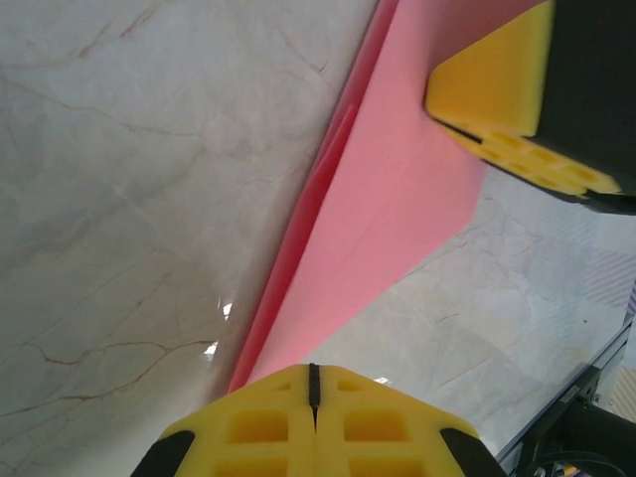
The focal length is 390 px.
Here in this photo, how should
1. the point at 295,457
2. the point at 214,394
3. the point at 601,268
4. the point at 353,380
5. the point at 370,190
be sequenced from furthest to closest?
the point at 601,268
the point at 370,190
the point at 214,394
the point at 353,380
the point at 295,457

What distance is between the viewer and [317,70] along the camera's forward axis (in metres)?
0.102

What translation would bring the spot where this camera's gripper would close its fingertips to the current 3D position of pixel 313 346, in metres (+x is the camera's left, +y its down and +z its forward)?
(0.000, -0.001, 0.032)

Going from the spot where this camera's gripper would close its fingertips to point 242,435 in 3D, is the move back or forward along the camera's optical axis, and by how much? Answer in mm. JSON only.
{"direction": "back", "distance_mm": 21}

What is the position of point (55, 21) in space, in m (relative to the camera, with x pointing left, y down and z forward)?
(0.043, -0.037, 0.065)

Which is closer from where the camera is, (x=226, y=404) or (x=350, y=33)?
(x=226, y=404)

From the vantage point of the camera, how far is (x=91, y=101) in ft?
0.232

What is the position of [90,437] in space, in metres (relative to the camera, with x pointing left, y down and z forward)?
(0.048, 0.043, 0.084)

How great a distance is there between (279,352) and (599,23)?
0.395 ft

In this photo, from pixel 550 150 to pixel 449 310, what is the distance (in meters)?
0.095

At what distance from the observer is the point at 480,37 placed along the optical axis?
0.489ft

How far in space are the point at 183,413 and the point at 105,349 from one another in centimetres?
2.9

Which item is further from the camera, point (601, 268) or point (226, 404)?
point (601, 268)

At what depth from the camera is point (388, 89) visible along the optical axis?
0.122m

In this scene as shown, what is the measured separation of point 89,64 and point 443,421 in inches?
3.44

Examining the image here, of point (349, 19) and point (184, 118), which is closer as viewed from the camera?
point (184, 118)

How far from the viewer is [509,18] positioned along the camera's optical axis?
160mm

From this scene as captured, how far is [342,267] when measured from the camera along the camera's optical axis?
12.6 centimetres

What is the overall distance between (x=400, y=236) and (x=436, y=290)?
0.042 m

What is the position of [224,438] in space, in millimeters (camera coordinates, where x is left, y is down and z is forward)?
(14, 32, 63)

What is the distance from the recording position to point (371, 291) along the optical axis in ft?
0.457

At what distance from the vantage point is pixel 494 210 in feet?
0.626

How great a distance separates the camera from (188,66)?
0.080 meters

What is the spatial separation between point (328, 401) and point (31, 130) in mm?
70

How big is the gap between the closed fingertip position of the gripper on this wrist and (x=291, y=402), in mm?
22

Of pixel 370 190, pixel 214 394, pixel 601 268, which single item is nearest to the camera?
pixel 214 394

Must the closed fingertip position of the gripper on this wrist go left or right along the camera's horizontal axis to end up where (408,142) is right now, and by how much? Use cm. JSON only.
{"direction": "right", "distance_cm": 3.2}
